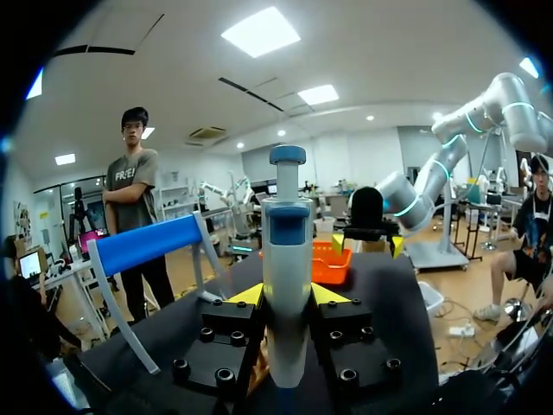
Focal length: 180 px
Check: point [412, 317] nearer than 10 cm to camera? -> no
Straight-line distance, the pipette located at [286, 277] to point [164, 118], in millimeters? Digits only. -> 3569
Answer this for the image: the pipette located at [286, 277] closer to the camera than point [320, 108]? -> yes
